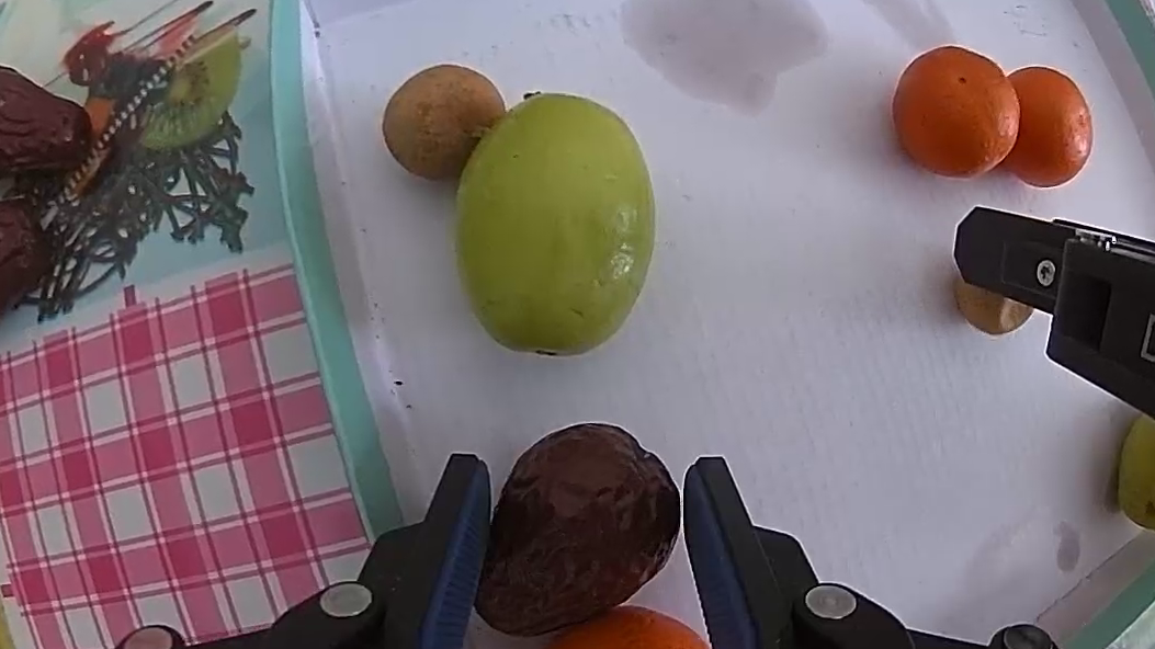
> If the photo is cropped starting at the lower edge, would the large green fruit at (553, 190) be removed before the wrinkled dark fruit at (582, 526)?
No.
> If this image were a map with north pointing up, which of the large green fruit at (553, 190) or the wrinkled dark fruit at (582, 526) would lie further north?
The large green fruit.
